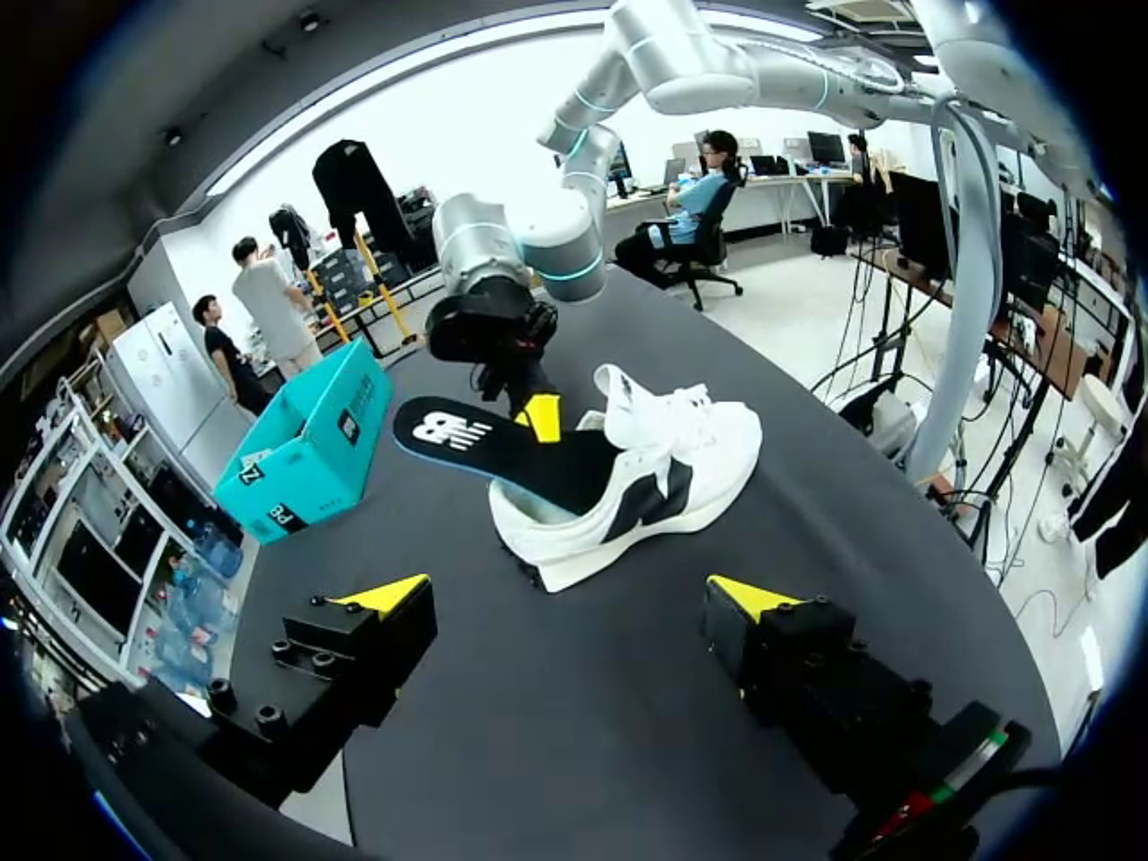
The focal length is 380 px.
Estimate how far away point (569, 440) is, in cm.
33.5
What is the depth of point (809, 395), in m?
0.43
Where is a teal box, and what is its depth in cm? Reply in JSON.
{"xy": [320, 426], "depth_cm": 50.7}
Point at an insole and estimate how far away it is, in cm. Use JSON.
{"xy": [449, 431], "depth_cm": 30.4}
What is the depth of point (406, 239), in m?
1.93
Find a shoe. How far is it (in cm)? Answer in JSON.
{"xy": [687, 447], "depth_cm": 34.4}
